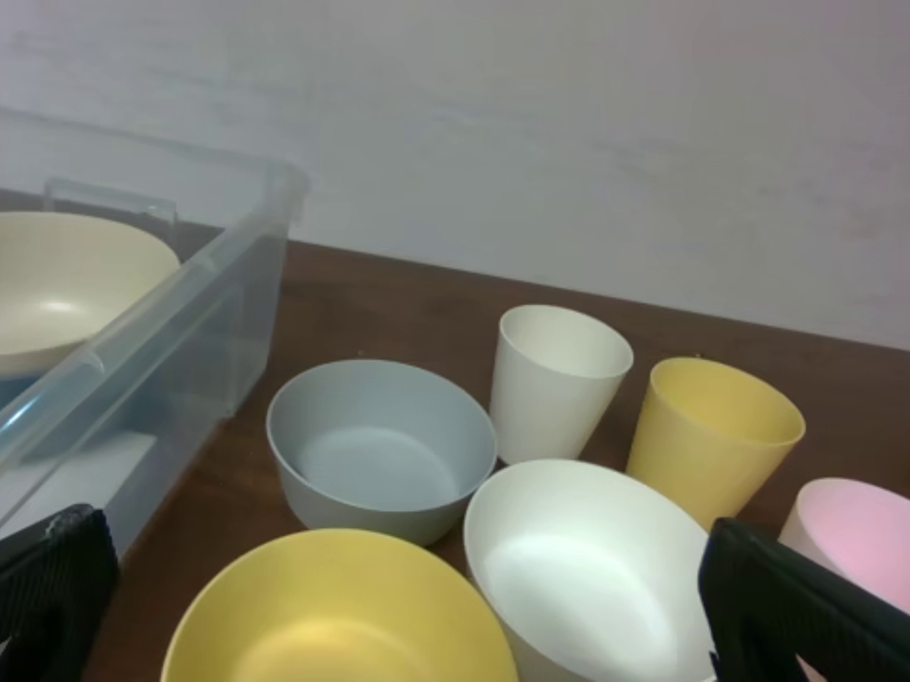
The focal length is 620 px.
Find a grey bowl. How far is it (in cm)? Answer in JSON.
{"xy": [380, 432], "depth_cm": 38.0}
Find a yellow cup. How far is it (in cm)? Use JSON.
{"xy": [679, 463], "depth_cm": 31.1}
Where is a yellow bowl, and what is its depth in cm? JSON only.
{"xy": [338, 607], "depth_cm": 26.2}
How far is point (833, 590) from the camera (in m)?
0.069
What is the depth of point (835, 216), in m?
0.556
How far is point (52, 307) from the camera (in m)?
0.384
